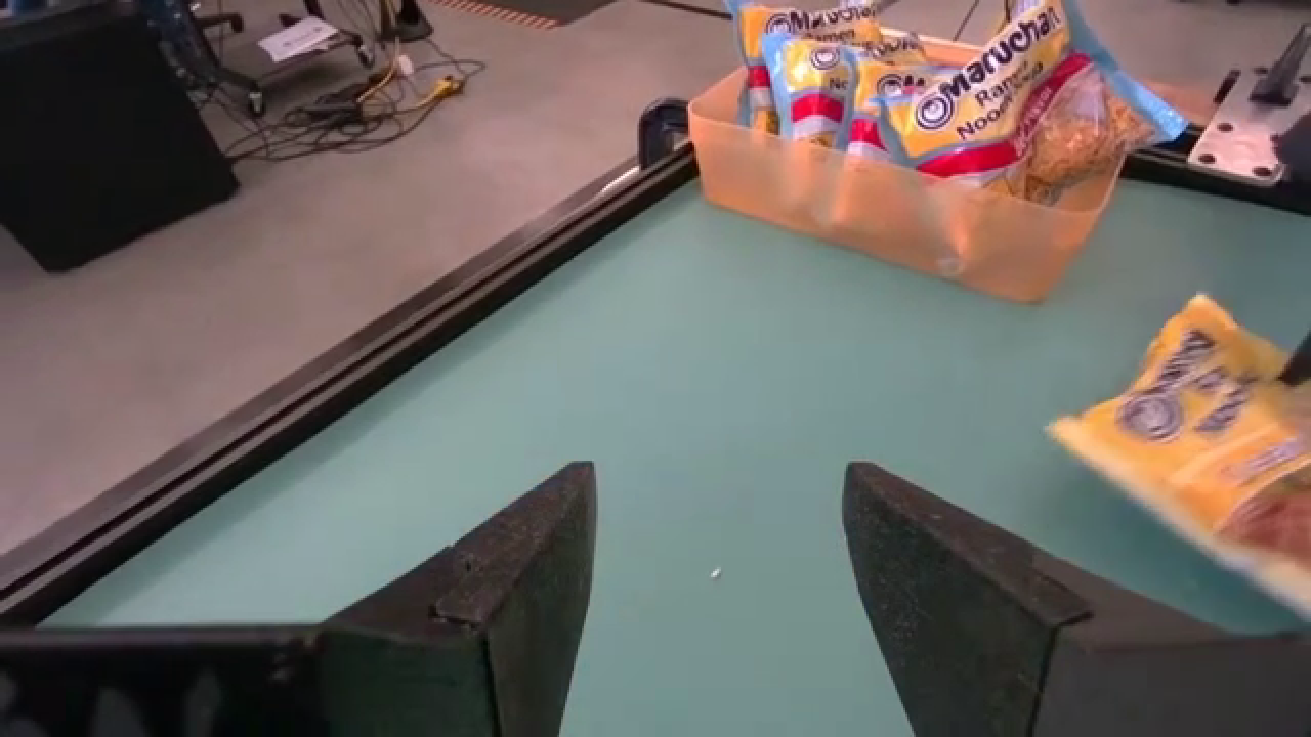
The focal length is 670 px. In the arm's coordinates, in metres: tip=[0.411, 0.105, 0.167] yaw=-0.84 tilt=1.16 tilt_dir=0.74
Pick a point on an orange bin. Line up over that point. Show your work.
Orange bin: pixel (963, 226)
Where the gripper would land: below the picture
Offset right in the picture ~ 0.153 m
Offset up in the picture ~ 0.254 m
Picture right, in the arm's axes = (cos(yaw), sin(yaw)) = (cos(-0.84), sin(-0.84)) = (0.667, -0.745)
Picture up, in the arm's axes = (-sin(yaw), cos(yaw)) = (0.745, 0.667)
Move = offset right * picture right + offset up * picture up = 0.153 * (0.667, -0.745) + 0.254 * (0.745, 0.667) = (0.291, 0.055) m
Target = tip + move = (0.411, 0.105) + (0.291, 0.055) = (0.702, 0.160) m
Length of the move = sqrt(0.291**2 + 0.055**2) = 0.296 m
Lined up already (within 0.02 m)? 0.296 >= 0.02, so no
